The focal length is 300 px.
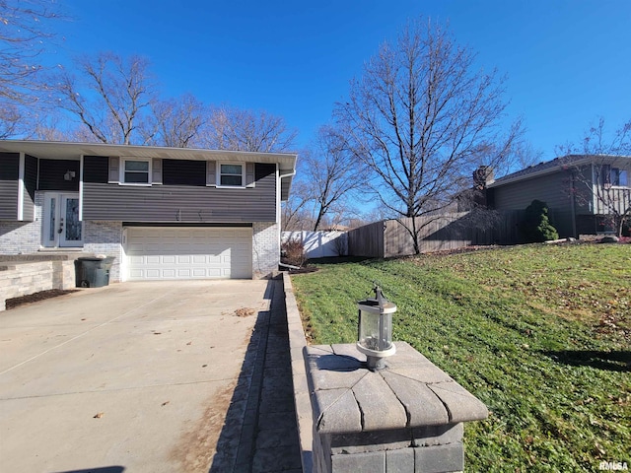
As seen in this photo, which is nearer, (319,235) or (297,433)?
(297,433)

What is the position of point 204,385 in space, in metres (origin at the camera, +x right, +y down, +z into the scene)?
(-1.17, 1.57, 3.20)

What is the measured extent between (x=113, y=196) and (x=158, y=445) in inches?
415

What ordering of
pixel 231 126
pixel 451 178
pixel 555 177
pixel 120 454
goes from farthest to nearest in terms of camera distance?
pixel 231 126 → pixel 555 177 → pixel 451 178 → pixel 120 454

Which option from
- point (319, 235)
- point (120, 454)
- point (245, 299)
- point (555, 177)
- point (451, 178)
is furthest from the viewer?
point (319, 235)

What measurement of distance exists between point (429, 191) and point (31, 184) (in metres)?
14.5

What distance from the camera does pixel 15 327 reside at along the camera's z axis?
5.25 metres

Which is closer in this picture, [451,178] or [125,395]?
[125,395]

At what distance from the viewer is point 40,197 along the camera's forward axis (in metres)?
10.9

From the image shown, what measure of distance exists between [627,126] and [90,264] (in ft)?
63.6

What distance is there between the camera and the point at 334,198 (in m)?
26.6

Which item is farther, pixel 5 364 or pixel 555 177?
pixel 555 177

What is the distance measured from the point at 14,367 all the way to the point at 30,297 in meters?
5.43

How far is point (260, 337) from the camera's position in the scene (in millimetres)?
4695

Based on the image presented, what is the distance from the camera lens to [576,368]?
2.94 m

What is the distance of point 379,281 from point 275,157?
19.2ft

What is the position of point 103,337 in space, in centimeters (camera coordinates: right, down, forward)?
(-327, 156, 469)

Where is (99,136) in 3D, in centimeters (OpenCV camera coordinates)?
(-1523, -704, 2142)

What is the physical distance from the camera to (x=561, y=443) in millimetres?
1983

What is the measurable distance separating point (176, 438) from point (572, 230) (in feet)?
56.3

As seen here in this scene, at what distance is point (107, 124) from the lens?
21844mm

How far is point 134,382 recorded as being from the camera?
3258 mm

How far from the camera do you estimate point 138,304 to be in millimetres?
7098
